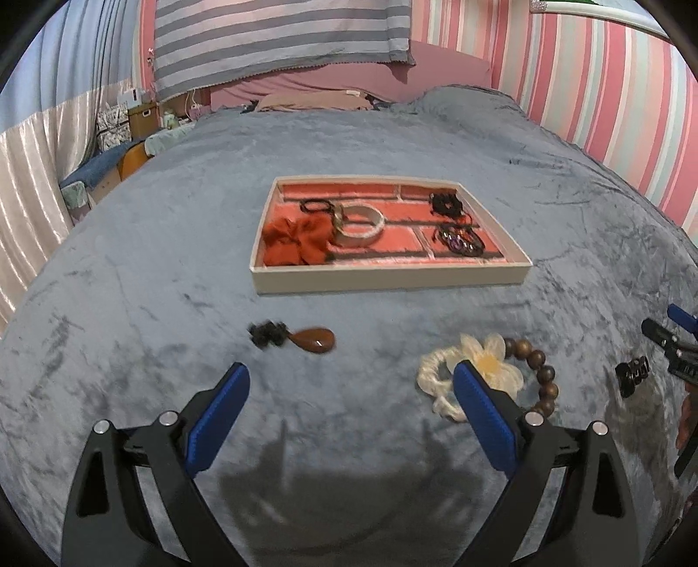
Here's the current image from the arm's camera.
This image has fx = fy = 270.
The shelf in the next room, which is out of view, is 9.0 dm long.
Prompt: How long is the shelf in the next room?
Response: 9.0 dm

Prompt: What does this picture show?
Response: A robot gripper's dark fingers with blue pads reach over a grey cloth-covered surface with hair accessories on it and in a shallow tray, with striped curtains or walls behind.

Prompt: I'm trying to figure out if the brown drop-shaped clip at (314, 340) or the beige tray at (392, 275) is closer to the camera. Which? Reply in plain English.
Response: The brown drop-shaped clip is closest.

